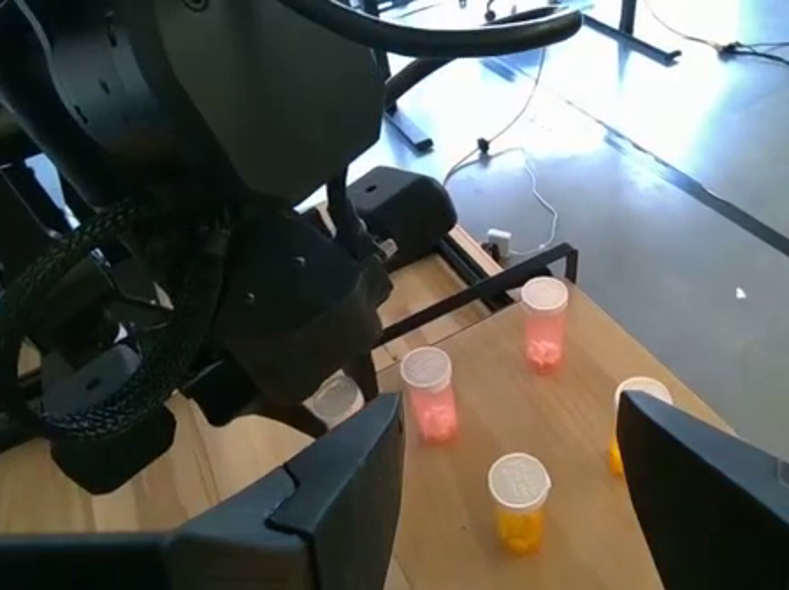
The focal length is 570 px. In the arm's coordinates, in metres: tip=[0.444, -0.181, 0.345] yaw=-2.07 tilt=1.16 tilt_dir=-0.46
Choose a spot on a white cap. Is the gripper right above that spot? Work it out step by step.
White cap: at (519, 482)
Where the gripper would land: below the image
Gap right in the image: about -0.001 m
Gap up in the image: about 0.063 m
Image right, in the arm's axes = (cos(yaw), sin(yaw)) = (cos(-2.07), sin(-2.07)) = (-0.479, -0.878)
Image up, in the arm's axes = (-sin(yaw), cos(yaw)) = (0.878, -0.479)
Move = gap right * image right + gap up * image up = -0.001 * (-0.479, -0.878) + 0.063 * (0.878, -0.479) = (0.056, -0.029) m
Target = tip + move = (0.444, -0.181) + (0.056, -0.029) = (0.500, -0.210) m
Length of the move = sqrt(0.056^2 + (-0.029)^2) = 0.063 m
Lined up (within 0.02 m)? 0.063 >= 0.02, so no
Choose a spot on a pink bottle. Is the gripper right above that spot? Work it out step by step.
Pink bottle: at (547, 290)
Where the gripper would land: below the image
Gap right in the image: about 0.023 m
Gap up in the image: about 0.179 m
Image right, in the arm's axes = (cos(yaw), sin(yaw)) = (cos(-2.07), sin(-2.07)) = (-0.479, -0.878)
Image up, in the arm's axes = (-sin(yaw), cos(yaw)) = (0.878, -0.479)
Move = gap right * image right + gap up * image up = 0.023 * (-0.479, -0.878) + 0.179 * (0.878, -0.479) = (0.146, -0.106) m
Target = tip + move = (0.444, -0.181) + (0.146, -0.106) = (0.590, -0.287) m
Length of the move = sqrt(0.146^2 + (-0.106)^2) = 0.180 m
Lined up (within 0.02 m)? 0.180 >= 0.02, so no
